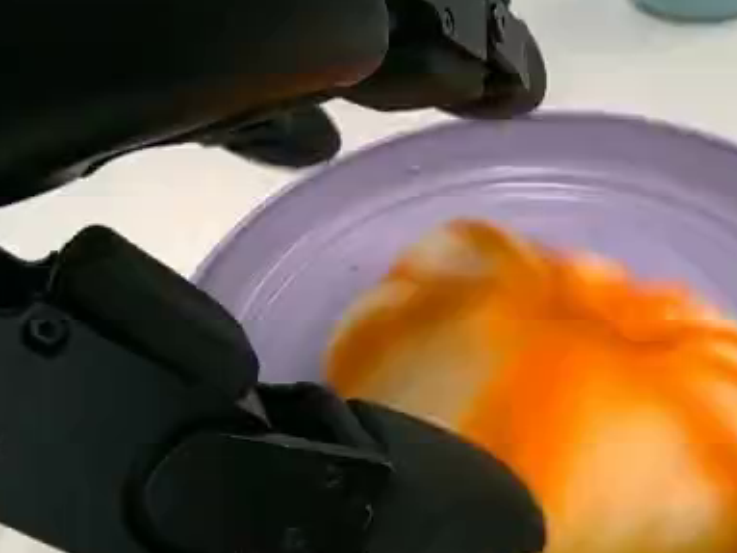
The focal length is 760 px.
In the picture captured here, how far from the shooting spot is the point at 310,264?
0.24 meters

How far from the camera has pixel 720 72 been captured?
0.28 metres

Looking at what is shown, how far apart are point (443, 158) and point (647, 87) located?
0.10 m

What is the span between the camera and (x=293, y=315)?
0.23 meters

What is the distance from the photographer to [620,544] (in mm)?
129

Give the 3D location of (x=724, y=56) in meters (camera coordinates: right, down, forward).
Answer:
(0.139, -0.086, 0.289)

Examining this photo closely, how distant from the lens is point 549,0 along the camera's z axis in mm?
346

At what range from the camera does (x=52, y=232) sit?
0.998 ft

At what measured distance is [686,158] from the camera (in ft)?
0.71

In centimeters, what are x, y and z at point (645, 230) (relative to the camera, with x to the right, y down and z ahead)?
(8.1, -1.4, 21.9)

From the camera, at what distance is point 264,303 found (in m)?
0.23

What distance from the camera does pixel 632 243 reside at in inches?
8.54

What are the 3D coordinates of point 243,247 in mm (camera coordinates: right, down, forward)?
(-38, -9, 234)
